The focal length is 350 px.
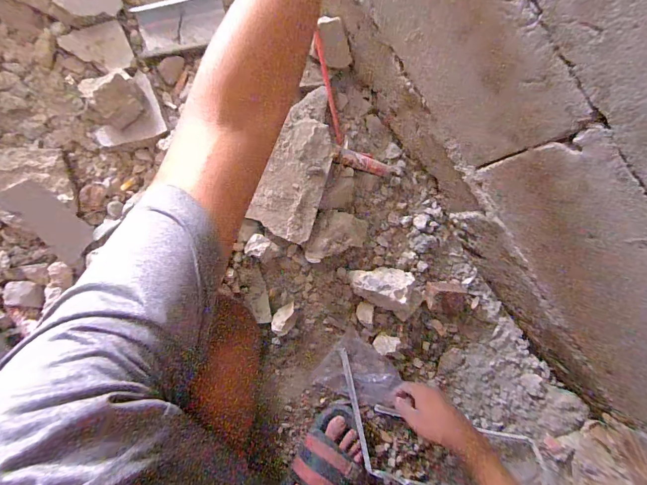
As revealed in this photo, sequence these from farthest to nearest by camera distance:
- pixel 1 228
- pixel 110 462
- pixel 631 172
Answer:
pixel 1 228 → pixel 631 172 → pixel 110 462

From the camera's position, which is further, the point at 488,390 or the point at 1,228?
the point at 488,390

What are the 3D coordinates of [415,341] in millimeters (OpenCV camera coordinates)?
(174, 187, 663)

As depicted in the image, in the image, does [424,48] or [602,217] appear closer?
[602,217]

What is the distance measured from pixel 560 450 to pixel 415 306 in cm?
37.7

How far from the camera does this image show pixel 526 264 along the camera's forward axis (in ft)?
1.735

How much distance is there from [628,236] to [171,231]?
42.9cm

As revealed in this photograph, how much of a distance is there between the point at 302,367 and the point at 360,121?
0.457 meters

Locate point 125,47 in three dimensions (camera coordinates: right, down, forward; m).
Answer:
(-0.305, -0.301, 0.544)

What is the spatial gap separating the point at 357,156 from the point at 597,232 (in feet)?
1.167

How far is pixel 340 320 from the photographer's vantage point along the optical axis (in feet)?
2.135

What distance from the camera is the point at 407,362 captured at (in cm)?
65.6

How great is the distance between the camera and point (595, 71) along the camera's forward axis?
0.290m

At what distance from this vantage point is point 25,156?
1.713 ft

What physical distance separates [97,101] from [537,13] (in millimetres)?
545

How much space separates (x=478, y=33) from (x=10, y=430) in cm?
46.7

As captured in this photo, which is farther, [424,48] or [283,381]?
[283,381]

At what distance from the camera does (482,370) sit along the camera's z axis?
26.80 inches

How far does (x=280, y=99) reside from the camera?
28.0 centimetres

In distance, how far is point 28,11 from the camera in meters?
0.527

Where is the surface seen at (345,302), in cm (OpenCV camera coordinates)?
(4.0, 11.1, 64.8)

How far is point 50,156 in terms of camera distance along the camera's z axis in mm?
531

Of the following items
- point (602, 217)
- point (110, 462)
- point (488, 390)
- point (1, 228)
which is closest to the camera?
point (110, 462)
